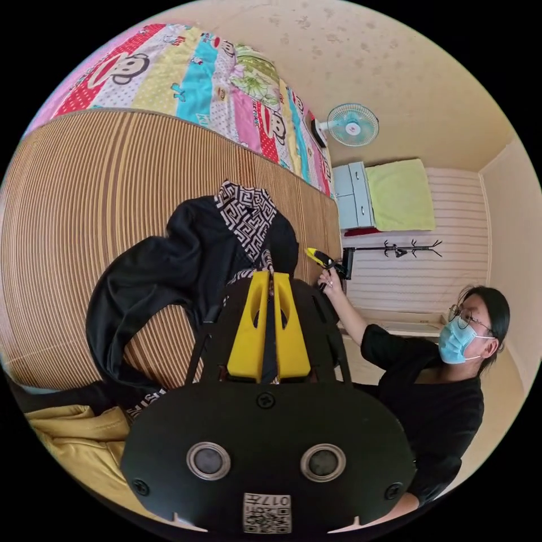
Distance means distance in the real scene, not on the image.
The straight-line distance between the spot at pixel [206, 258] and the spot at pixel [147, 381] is 12.1 inches.
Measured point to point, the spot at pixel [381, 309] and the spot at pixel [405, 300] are 18.4 inches apart.
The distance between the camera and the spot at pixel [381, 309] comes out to 96.7 inches.
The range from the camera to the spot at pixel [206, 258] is 13.6 inches.
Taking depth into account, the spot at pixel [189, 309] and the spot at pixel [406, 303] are 123.5 inches apart.
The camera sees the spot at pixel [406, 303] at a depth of 85.1 inches.
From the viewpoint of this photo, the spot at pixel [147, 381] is 8.7 inches away.
